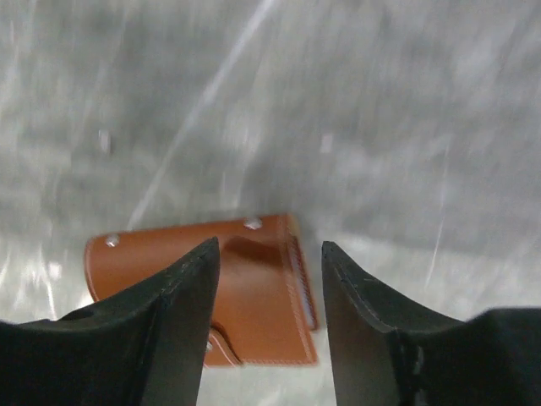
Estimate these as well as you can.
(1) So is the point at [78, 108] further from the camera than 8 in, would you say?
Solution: nope
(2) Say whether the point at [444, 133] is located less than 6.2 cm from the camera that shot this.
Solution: nope
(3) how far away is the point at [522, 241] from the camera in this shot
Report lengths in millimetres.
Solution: The camera is 149 mm from the point at [522, 241].
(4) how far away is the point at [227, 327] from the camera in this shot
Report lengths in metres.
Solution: About 0.170 m from the camera.
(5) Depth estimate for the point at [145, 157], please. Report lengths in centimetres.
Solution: 16.5 cm or so.
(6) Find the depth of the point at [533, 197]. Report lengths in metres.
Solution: I'd estimate 0.139 m.
